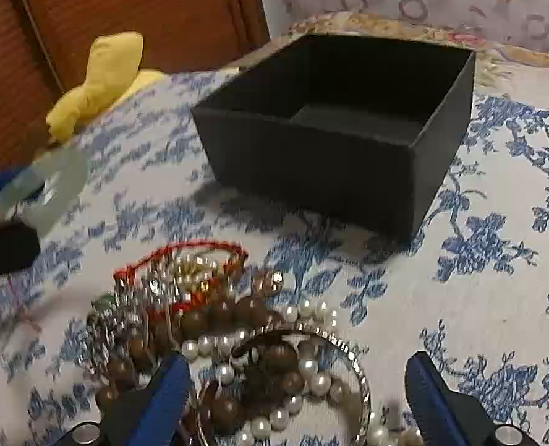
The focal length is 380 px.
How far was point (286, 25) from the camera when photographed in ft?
7.117

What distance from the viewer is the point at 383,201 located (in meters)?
0.167

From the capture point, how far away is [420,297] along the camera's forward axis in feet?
0.507

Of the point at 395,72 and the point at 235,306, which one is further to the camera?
the point at 395,72

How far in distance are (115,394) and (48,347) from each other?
0.233ft

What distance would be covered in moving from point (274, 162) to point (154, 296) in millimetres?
89

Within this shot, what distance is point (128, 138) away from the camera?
0.339 meters

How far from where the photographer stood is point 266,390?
5.11 inches

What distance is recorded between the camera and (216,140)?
0.210 m

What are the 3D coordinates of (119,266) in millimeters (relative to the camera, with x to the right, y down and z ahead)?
(-93, 24, 213)

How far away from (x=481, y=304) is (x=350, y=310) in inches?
2.28

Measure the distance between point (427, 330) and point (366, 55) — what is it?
195 mm

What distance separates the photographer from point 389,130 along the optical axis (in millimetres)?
246

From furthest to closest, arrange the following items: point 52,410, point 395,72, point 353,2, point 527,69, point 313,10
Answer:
point 313,10 → point 353,2 → point 527,69 → point 395,72 → point 52,410

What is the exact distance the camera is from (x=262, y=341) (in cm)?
13.7

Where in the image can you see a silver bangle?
[293,408]

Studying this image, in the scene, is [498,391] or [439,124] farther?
[439,124]

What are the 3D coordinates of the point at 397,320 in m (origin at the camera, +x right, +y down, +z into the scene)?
(0.051, 0.040, 0.150)
